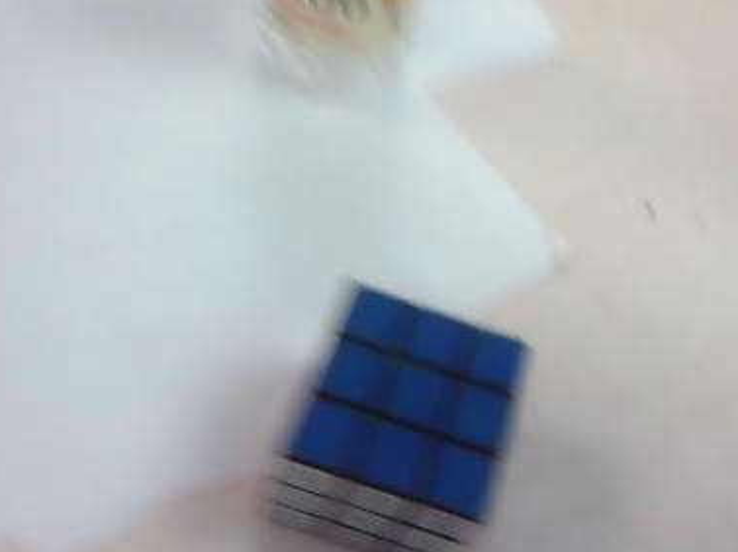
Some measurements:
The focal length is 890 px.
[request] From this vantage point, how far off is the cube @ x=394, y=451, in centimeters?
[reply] About 23.4 cm.
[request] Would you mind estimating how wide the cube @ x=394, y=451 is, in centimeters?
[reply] Maybe 5.3 cm.
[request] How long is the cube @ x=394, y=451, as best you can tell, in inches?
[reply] Around 3.0 in, longest side.
